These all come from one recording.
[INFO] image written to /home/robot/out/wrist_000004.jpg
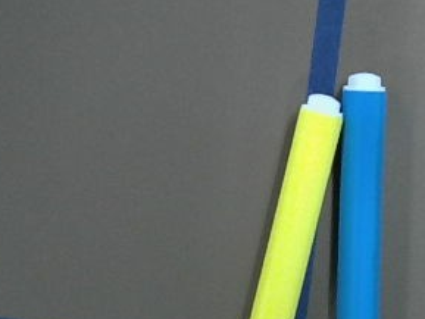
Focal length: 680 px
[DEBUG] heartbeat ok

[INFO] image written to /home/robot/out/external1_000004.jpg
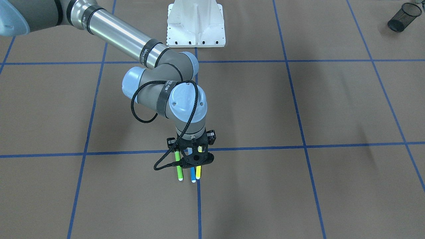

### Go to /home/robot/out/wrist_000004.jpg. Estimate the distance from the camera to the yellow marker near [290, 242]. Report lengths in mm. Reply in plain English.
Somewhere near 231 mm.

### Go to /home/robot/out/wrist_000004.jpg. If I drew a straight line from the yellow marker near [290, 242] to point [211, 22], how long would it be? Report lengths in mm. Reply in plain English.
Estimated: 82 mm.

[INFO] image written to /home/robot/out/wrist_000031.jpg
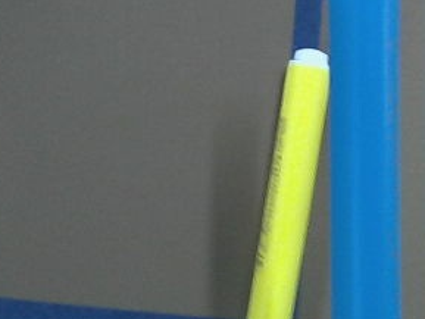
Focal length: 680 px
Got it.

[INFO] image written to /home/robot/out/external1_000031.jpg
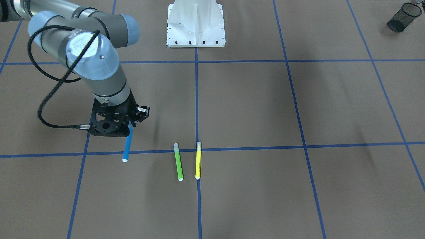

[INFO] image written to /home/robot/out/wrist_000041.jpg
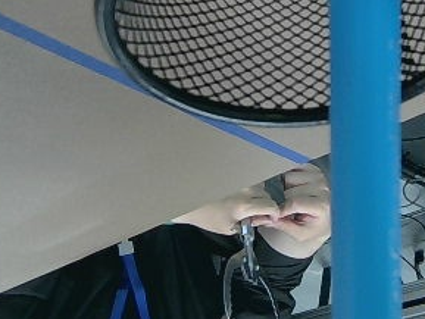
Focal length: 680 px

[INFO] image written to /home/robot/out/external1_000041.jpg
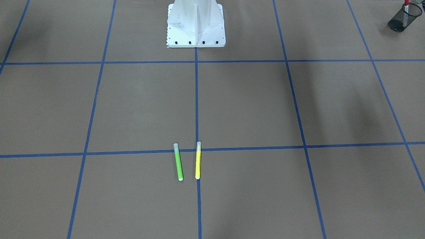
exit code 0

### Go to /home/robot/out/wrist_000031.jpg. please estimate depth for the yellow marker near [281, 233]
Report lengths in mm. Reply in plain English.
243 mm.

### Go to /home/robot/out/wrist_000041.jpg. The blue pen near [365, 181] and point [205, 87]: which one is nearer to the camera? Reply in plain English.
The blue pen near [365, 181].

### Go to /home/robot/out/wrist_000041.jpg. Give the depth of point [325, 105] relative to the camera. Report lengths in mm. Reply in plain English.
About 195 mm.

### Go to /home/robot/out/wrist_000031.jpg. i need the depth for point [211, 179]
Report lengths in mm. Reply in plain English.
Roughly 274 mm from the viewpoint.

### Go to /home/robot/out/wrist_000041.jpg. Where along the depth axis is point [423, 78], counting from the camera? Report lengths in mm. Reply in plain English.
176 mm, roughly.

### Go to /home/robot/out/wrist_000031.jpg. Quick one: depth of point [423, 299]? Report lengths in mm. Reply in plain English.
The depth is 262 mm.

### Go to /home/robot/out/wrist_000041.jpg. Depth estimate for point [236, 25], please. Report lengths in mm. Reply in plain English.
200 mm, roughly.

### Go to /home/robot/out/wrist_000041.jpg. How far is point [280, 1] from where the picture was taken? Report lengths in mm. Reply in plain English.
Point [280, 1] sits about 204 mm away.

